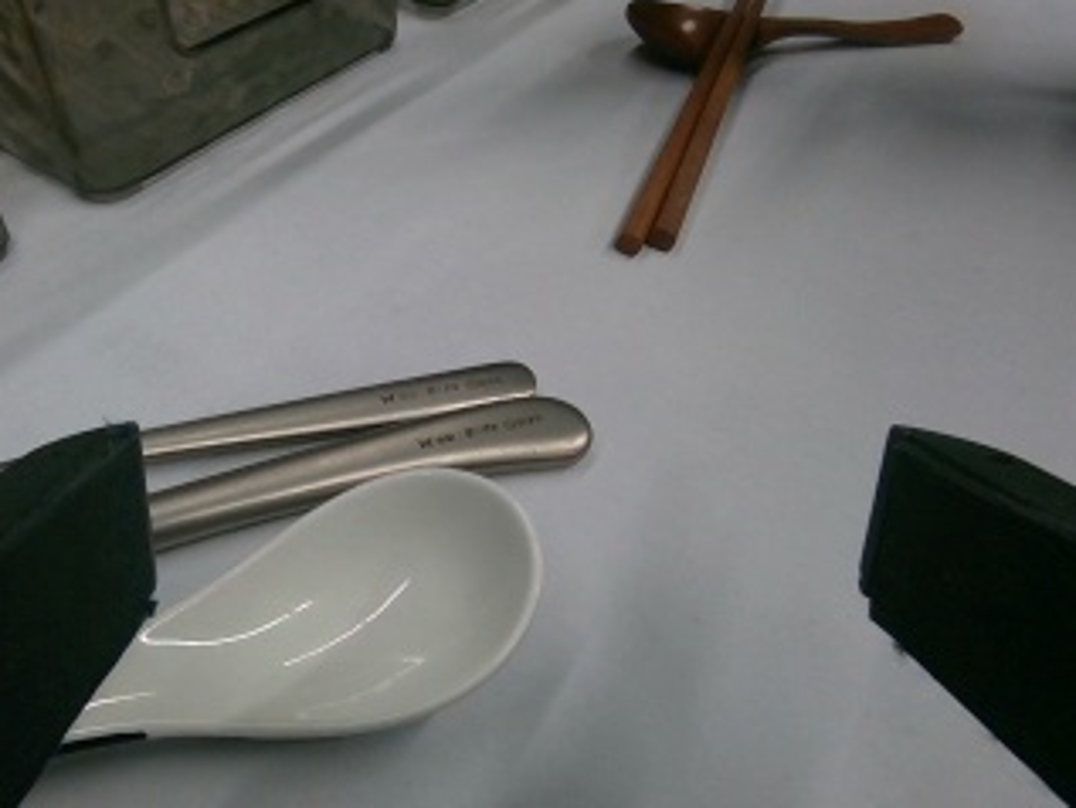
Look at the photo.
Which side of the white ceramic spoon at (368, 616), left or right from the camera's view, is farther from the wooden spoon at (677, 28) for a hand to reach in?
left
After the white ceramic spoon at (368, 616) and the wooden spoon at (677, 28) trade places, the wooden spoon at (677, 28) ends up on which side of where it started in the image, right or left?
left
